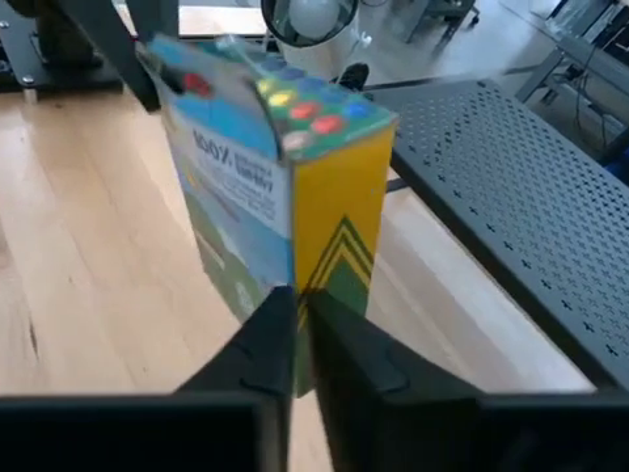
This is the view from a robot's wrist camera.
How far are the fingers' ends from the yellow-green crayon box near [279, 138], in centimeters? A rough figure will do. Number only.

4

